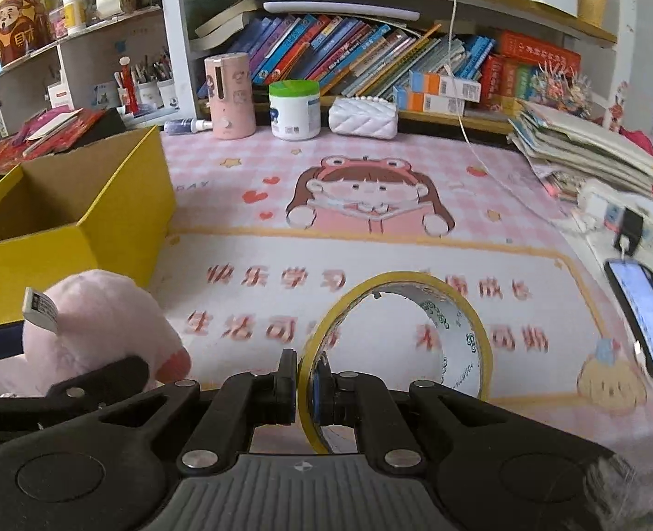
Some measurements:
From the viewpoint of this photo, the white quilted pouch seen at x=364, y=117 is five hundred sixty-four millimetres away.
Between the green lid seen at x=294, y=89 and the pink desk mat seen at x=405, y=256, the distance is three hundred sixty-four millimetres.
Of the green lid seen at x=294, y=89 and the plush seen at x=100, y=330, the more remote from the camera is the green lid.
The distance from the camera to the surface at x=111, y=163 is three hundred sixty-four millimetres.
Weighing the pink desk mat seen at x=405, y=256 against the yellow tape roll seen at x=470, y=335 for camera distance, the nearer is the yellow tape roll.
